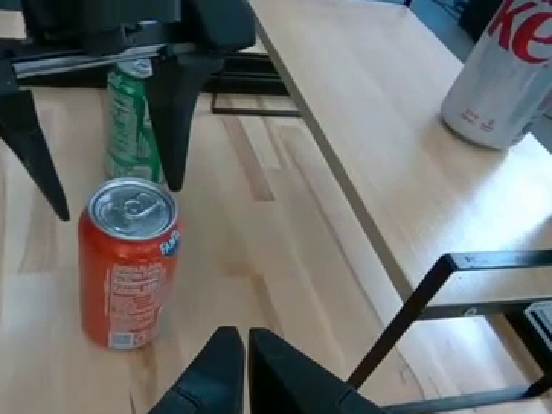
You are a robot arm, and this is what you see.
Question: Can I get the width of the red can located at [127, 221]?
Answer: About 6.0 centimeters

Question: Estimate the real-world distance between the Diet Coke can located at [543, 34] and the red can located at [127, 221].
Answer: About 28.4 centimeters

